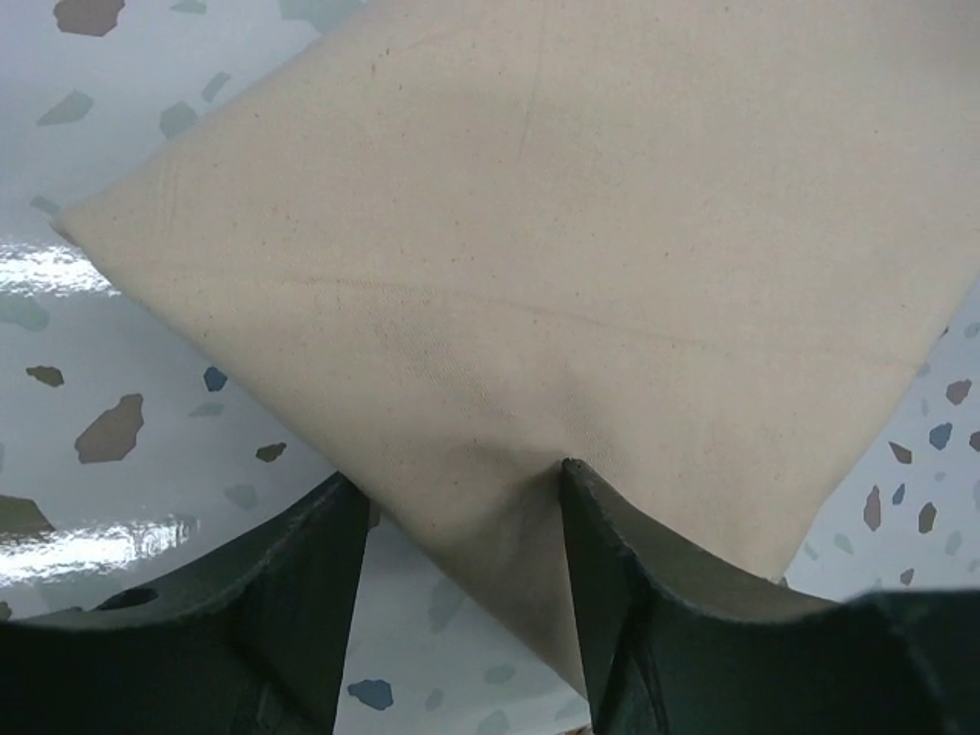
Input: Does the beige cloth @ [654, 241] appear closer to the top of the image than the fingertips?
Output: yes
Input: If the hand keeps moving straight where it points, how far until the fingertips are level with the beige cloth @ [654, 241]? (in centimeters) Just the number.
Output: 5.0
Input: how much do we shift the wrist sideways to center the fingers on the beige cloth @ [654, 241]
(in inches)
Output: 1.9 to the right
